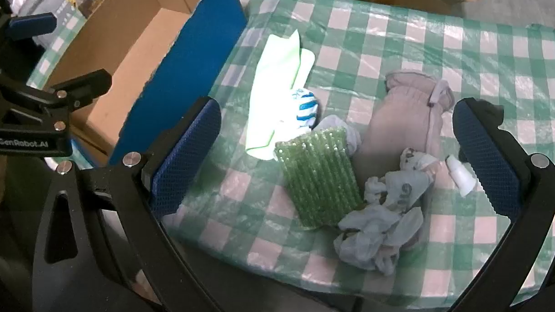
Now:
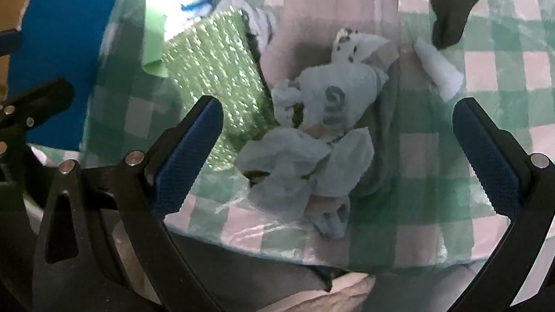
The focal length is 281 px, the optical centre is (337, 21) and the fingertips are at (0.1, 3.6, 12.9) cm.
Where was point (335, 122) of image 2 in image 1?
[403, 203]
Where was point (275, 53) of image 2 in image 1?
[361, 158]
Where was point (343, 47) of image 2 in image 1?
[409, 160]
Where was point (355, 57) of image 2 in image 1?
[417, 167]
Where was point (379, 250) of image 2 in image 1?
[412, 285]
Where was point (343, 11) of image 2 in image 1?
[408, 137]
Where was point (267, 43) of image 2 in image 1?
[356, 150]
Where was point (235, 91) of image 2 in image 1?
[335, 180]
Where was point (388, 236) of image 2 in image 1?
[419, 276]
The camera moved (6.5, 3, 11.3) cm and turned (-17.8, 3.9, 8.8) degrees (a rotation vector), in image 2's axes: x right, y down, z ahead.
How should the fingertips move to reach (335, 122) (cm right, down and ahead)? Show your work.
Match in image 1: (403, 203)
Lens distortion: too large to triangulate
Depth by eye ~ 14.5 cm
Right of the camera ~ -0.1 cm
Down from the camera ~ 5.5 cm
Offset = (right, down, depth) - fingertips = (-0.1, 5.5, 14.5) - (0.1, 3.6, 12.9) = (-0.2, 1.9, 1.6) cm
Would the fingertips close on that exact spot? no
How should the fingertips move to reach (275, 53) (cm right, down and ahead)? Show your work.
Match in image 1: (361, 158)
Lens distortion: too large to triangulate
Depth by eye ~ 19.1 cm
Right of the camera ~ -4.4 cm
Down from the camera ~ 2.2 cm
Offset = (right, down, depth) - fingertips = (-4.4, 2.2, 19.1) - (0.1, 3.6, 12.9) = (-4.5, -1.4, 6.2) cm
Would the fingertips close on that exact spot? no
